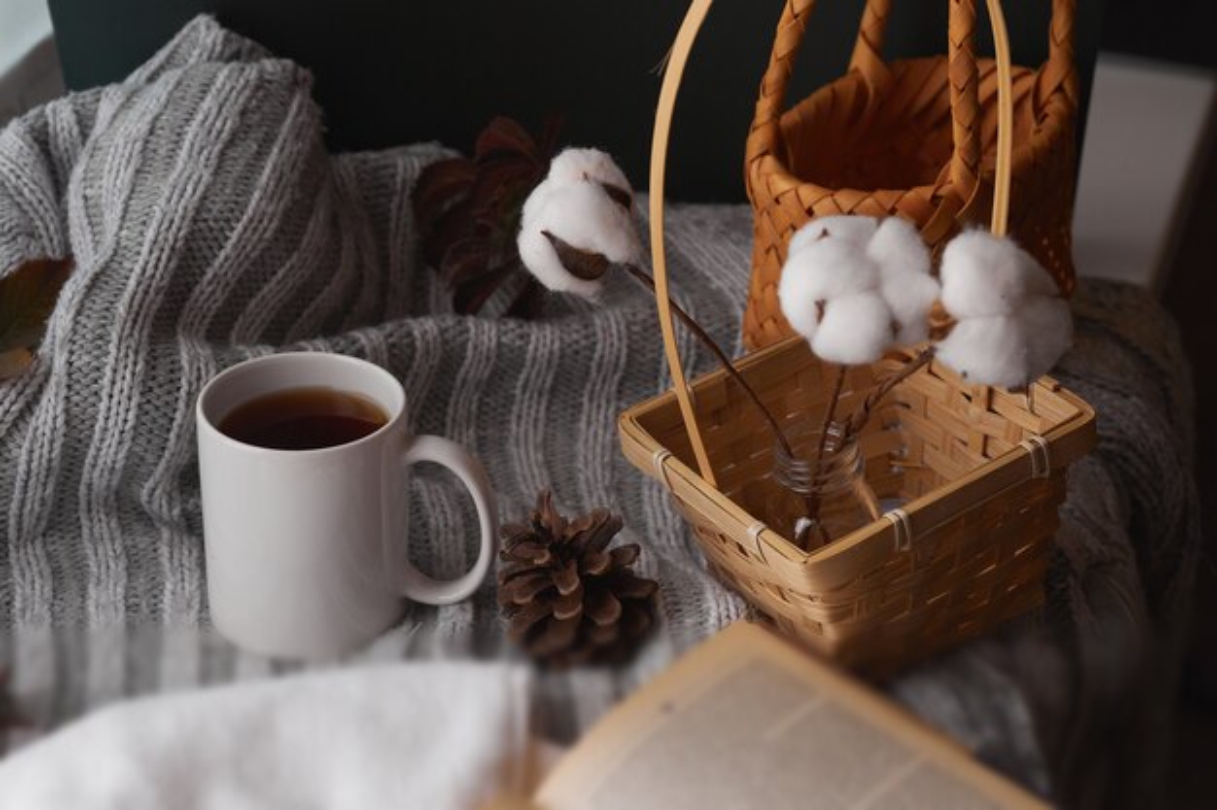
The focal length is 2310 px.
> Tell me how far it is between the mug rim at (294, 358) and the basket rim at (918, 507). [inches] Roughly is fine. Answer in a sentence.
The distance from the mug rim at (294, 358) to the basket rim at (918, 507) is 10 inches.
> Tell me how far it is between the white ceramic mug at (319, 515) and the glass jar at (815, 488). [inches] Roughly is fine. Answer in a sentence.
The distance from the white ceramic mug at (319, 515) to the glass jar at (815, 488) is 8 inches.
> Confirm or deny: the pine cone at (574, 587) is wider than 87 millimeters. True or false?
false
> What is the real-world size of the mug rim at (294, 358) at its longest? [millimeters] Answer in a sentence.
A ruler laid along the mug rim at (294, 358) would read about 81 millimeters.
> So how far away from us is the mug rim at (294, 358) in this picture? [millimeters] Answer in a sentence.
The camera sees the mug rim at (294, 358) at a depth of 922 millimeters.
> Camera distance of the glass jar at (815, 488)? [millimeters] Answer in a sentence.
The glass jar at (815, 488) lies at roughly 907 millimeters from the camera.
